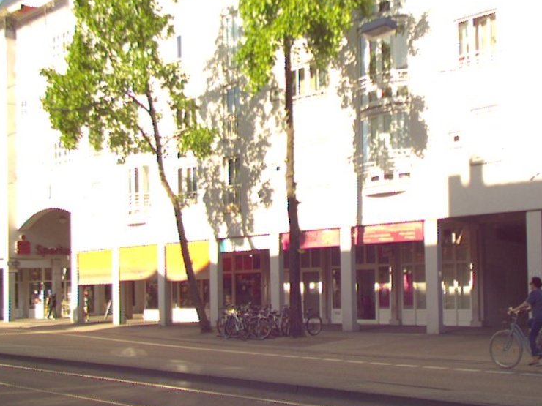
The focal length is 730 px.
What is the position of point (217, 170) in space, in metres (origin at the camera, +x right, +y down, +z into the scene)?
(-2.08, -1.23, 29.11)

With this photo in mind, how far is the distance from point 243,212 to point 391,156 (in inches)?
276

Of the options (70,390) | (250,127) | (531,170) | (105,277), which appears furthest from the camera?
(105,277)

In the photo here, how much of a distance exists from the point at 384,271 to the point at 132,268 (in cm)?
1176

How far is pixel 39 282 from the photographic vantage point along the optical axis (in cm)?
4345

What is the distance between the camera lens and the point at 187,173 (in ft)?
101

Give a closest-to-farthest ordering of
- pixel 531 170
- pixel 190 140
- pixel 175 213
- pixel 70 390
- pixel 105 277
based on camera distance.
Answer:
pixel 70 390, pixel 531 170, pixel 190 140, pixel 175 213, pixel 105 277

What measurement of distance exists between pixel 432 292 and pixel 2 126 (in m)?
28.2

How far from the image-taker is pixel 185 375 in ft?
40.5

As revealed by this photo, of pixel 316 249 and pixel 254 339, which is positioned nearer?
pixel 254 339

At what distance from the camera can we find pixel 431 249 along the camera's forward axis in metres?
22.3

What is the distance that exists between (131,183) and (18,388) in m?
20.7

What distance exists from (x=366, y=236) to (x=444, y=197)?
123 inches

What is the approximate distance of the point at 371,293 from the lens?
2718 cm

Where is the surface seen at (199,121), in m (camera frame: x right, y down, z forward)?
(-2.86, -3.17, 30.00)

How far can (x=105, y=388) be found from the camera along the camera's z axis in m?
11.7

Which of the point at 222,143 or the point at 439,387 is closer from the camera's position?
the point at 439,387

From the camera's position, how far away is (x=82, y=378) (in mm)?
13511

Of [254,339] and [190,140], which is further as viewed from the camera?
[190,140]

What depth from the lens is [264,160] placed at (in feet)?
90.0

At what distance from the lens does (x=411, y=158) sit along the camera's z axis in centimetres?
2294

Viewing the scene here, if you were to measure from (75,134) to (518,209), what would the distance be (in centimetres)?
1377

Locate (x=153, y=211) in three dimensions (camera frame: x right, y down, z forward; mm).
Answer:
(-5054, 359, 31746)
